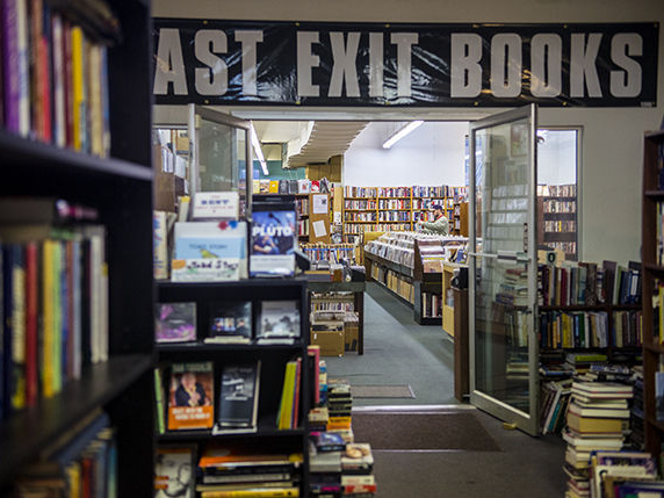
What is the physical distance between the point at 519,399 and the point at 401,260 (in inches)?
222

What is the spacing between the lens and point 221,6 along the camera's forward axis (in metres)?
5.14

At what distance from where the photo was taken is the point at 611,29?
17.4 ft

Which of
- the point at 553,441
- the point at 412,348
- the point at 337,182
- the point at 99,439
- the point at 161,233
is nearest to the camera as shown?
the point at 99,439

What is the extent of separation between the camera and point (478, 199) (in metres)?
5.33

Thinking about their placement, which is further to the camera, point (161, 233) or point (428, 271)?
point (428, 271)

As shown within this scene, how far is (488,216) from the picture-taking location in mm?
5167

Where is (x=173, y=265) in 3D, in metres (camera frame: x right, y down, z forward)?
(-0.73, 0.07, 2.89)

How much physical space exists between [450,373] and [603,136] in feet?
8.75

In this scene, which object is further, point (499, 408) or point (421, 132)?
point (421, 132)

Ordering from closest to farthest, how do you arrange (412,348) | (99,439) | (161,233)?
(99,439), (161,233), (412,348)

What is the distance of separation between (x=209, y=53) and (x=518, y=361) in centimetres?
345

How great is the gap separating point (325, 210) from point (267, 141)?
31.5 feet

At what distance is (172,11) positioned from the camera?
201 inches

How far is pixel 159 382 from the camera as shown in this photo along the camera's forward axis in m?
2.94

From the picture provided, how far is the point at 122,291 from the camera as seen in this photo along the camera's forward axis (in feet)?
5.10

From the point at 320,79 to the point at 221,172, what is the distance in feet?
3.80

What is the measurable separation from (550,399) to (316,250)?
520 centimetres

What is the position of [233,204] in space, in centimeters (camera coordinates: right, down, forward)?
(-47, -21, 298)

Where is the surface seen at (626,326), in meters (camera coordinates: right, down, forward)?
(2.31, 0.61, 4.94)

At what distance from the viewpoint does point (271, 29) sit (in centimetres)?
515

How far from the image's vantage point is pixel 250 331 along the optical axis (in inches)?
118

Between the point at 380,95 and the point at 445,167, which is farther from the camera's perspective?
the point at 445,167
